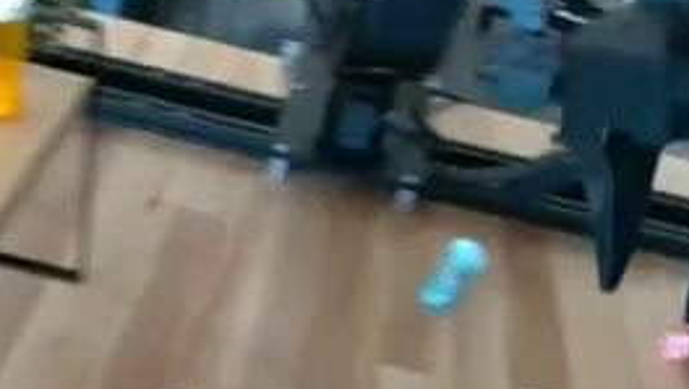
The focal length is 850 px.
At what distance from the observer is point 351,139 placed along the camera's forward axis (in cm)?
69.6

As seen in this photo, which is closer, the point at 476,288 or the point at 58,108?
the point at 58,108

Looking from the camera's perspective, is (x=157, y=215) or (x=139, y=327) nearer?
(x=139, y=327)

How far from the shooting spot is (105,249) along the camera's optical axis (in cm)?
57.4

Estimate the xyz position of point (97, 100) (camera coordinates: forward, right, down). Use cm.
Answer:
(70.2, -20.5, -7.7)

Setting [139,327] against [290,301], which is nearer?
[139,327]

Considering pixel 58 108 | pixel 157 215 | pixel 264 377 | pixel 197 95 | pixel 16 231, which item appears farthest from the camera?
pixel 197 95

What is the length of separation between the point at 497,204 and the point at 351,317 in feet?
0.66

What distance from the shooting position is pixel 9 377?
1.532 ft

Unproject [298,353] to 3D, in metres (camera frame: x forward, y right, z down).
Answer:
(0.536, -0.030, 0.103)

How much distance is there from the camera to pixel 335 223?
66.1 cm

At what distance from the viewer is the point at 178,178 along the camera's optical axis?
0.66m

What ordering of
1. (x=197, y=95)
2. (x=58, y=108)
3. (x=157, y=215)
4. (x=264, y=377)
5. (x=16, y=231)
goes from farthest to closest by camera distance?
1. (x=197, y=95)
2. (x=157, y=215)
3. (x=16, y=231)
4. (x=264, y=377)
5. (x=58, y=108)

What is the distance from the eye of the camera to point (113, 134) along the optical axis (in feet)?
2.26

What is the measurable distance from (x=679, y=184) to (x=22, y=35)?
2.085 ft

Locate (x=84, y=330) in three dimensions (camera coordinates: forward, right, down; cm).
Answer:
(51.1, -16.2, 8.4)

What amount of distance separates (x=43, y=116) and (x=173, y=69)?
1.245 ft

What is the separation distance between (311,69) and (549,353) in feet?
1.15

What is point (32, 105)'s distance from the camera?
16.87 inches

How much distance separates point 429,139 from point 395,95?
0.06 metres

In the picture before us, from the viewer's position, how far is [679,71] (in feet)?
1.25

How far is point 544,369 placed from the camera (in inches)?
22.80

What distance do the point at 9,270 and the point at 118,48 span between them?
320 millimetres
